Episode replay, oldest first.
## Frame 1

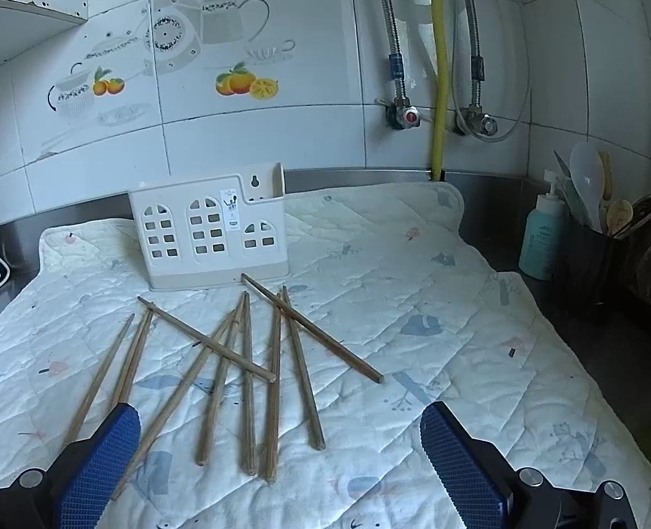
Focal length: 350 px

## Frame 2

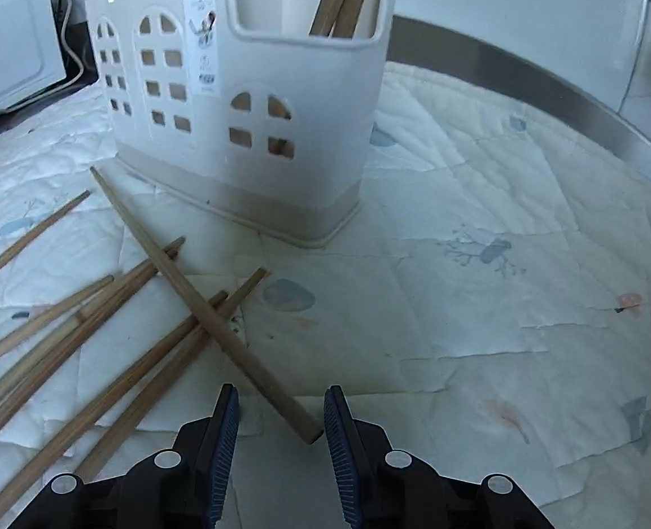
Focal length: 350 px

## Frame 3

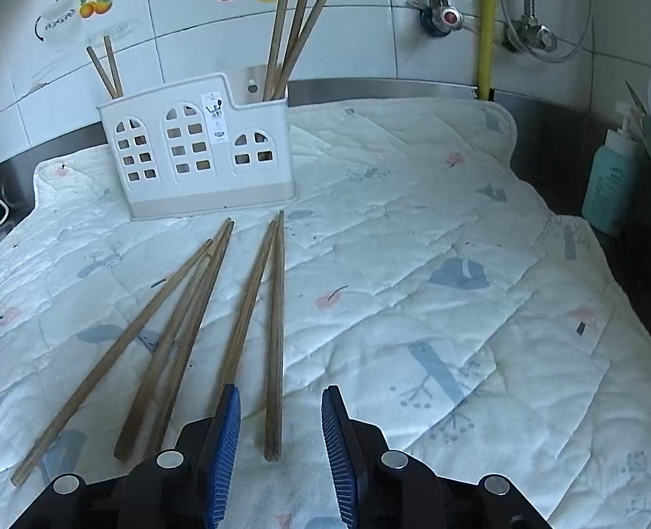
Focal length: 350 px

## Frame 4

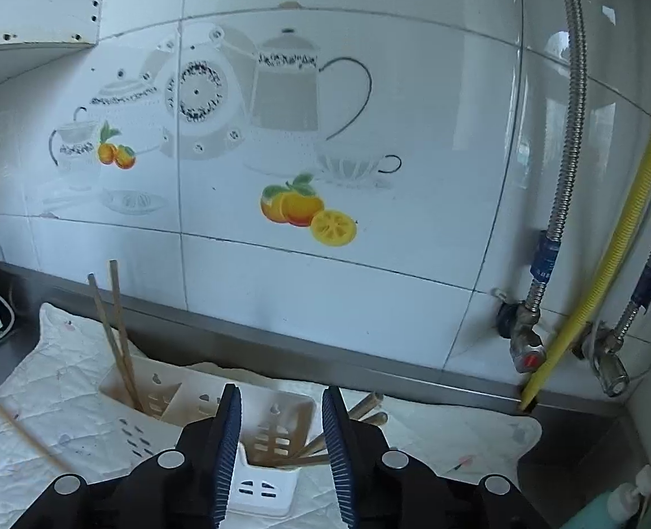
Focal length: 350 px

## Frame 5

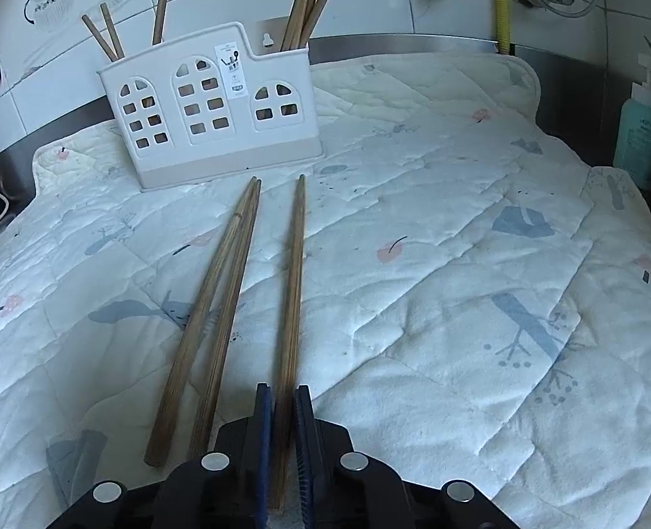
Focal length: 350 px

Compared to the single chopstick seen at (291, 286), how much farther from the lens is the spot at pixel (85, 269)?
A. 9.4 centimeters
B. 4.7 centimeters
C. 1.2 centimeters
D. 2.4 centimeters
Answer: B
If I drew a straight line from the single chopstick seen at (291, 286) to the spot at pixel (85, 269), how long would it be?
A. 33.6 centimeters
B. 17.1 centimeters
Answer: B
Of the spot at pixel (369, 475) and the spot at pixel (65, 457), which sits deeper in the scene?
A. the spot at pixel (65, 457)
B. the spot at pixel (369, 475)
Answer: A
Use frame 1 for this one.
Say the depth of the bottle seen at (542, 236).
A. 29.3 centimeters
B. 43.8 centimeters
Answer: B
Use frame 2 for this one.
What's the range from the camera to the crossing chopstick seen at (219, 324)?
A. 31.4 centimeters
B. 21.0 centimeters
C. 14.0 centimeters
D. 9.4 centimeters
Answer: C
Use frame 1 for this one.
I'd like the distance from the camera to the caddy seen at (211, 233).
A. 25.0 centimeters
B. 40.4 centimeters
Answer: B
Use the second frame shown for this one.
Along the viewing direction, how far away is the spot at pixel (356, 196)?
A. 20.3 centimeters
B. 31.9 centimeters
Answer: A
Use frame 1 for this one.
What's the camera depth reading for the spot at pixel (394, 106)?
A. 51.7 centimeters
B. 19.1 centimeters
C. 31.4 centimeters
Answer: A
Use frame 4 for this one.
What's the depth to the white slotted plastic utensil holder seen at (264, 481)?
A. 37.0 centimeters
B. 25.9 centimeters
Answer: B
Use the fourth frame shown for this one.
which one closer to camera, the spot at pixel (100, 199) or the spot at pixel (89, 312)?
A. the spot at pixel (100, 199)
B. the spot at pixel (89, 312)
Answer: A
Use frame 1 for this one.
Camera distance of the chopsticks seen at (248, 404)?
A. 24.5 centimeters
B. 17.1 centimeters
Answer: A
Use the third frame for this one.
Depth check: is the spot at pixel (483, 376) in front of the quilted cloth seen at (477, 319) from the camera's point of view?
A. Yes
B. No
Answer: A
